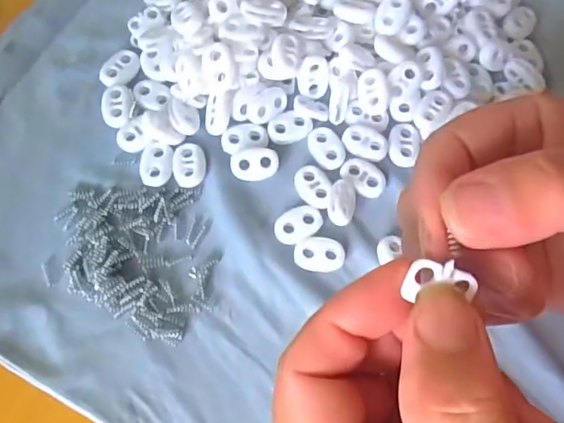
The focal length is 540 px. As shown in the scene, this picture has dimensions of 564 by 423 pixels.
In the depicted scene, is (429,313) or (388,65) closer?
(429,313)

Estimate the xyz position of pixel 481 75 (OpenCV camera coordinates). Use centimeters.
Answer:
(10.1, -6.9, 27.2)

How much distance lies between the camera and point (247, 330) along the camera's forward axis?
23.3 centimetres

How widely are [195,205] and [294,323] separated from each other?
0.07 metres

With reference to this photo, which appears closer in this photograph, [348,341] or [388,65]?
[348,341]

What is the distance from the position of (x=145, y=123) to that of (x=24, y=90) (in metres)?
0.07

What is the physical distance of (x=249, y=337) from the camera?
231 millimetres

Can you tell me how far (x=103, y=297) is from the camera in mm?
230

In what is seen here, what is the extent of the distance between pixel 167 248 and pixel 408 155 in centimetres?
12.1

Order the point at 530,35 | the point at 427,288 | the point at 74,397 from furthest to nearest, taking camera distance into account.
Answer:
the point at 530,35 > the point at 74,397 > the point at 427,288

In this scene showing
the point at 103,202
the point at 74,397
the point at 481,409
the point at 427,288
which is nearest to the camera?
the point at 481,409

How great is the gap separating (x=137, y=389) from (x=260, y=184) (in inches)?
4.12

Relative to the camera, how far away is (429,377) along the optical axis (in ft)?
0.40

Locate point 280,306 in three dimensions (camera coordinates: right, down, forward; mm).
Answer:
(-1, 42, 235)

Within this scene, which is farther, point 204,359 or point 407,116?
point 407,116

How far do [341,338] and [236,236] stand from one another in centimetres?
11.4

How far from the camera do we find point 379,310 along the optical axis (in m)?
0.14

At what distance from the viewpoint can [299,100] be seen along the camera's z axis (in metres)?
0.27

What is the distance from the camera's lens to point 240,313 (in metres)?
0.23

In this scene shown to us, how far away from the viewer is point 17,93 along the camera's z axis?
10.54 inches

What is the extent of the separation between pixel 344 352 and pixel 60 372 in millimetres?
142

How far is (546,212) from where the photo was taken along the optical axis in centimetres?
13.6

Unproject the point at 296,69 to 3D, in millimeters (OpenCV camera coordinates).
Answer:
(7, -69, 258)
